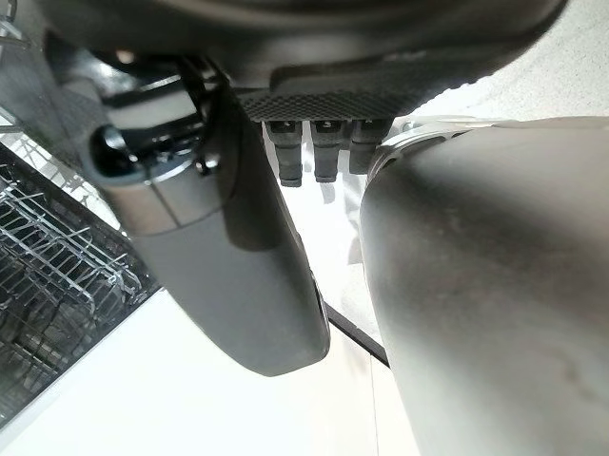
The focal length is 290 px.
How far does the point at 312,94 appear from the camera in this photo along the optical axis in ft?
0.206

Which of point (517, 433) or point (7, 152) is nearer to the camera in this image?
point (517, 433)

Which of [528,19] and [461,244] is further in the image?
[461,244]

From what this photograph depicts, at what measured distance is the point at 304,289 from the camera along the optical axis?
7.3cm

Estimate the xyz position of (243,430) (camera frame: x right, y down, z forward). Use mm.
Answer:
(-85, 270, 403)

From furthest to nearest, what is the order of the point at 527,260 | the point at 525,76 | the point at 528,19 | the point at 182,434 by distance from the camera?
the point at 525,76
the point at 182,434
the point at 527,260
the point at 528,19

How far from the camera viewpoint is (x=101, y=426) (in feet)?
1.019

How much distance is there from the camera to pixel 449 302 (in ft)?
0.271

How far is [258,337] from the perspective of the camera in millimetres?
74

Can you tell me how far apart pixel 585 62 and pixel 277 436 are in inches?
33.14

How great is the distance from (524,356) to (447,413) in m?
0.029

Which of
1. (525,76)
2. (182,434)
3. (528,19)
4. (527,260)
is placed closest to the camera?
(528,19)

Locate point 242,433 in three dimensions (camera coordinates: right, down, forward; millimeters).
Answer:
(-86, 271, 398)

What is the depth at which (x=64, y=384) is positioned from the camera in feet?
1.055

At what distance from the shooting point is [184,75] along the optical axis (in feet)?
0.142

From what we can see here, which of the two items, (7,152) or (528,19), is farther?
(7,152)

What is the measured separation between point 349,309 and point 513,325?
724 millimetres

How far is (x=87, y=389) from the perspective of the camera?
1.085ft

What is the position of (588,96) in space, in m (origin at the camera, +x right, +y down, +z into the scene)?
(0.526, -0.263, 0.522)

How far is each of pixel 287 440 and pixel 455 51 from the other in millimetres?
514

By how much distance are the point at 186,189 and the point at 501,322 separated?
7.4cm

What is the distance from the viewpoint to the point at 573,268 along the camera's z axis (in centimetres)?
7.0

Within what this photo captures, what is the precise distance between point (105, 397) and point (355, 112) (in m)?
0.421
